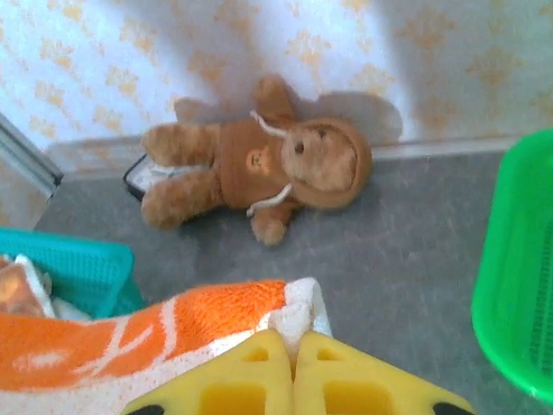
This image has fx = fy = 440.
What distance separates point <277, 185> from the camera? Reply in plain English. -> About 55.6 centimeters.
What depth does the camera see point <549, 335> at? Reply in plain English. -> Depth: 39.7 centimeters.
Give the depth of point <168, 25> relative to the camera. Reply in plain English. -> Looks like 54.7 centimeters.
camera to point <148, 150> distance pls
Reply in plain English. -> Its depth is about 60.5 centimeters.
